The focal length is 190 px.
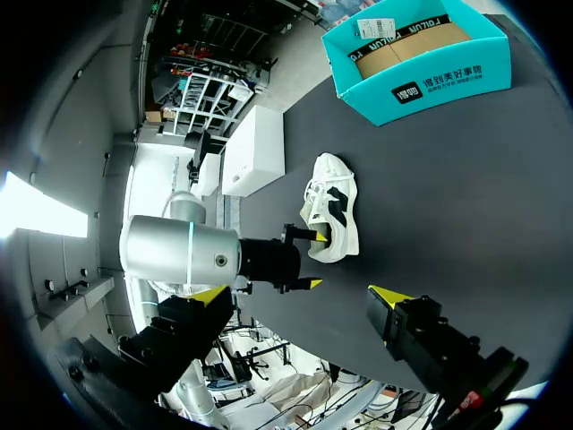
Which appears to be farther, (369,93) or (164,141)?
(164,141)

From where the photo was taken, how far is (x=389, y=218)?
0.390m

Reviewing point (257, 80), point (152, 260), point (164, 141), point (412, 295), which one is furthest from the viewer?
point (164, 141)

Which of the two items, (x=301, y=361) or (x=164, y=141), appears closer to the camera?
(x=301, y=361)

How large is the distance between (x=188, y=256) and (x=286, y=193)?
20.23 inches

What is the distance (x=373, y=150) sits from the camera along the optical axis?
0.419 meters

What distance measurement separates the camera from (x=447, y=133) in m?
0.269

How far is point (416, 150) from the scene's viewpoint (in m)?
0.332

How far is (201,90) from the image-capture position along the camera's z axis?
2544 millimetres

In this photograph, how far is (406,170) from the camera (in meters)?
0.354

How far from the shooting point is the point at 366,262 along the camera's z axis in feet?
1.410

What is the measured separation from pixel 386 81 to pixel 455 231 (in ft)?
1.017

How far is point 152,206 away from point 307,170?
465.3 centimetres

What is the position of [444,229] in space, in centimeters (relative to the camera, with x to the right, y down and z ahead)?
(28.2, 1.8, 28.8)

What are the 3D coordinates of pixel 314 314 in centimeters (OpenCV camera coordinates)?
(4.8, 30.6, 55.5)

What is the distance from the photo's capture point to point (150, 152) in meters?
3.494

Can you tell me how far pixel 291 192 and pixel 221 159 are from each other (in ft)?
4.070

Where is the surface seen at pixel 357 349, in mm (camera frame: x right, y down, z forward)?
(160, 359, 415)

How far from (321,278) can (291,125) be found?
1.921 ft

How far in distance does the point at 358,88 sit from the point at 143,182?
5108mm

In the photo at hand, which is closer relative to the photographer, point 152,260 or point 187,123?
point 152,260

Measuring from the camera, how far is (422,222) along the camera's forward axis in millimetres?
328

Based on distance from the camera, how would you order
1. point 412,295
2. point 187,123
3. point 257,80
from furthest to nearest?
1. point 187,123
2. point 257,80
3. point 412,295
